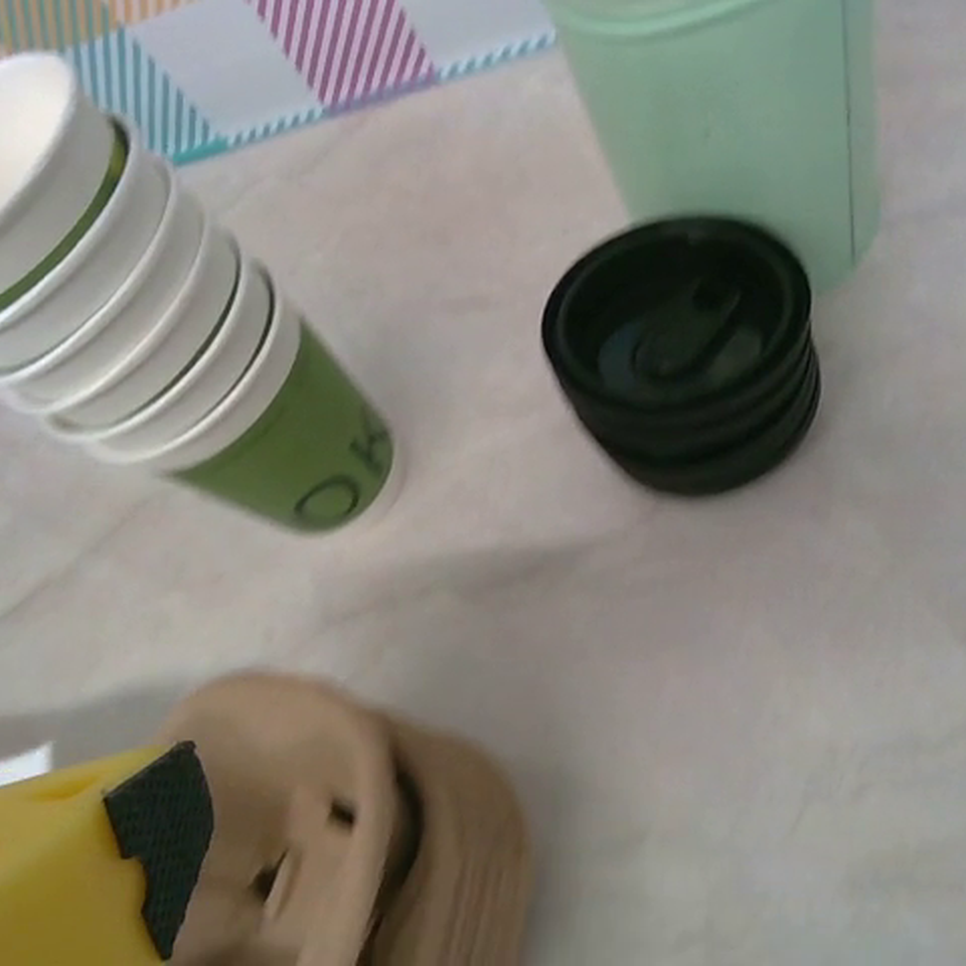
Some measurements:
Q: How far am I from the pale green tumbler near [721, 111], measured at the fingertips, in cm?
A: 22.6 centimeters
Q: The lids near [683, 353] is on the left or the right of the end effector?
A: right
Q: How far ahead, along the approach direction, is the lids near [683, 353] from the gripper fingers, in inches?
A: 7.8 inches
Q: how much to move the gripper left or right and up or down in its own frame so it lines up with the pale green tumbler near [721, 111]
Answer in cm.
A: right 4.2 centimeters / up 6.9 centimeters
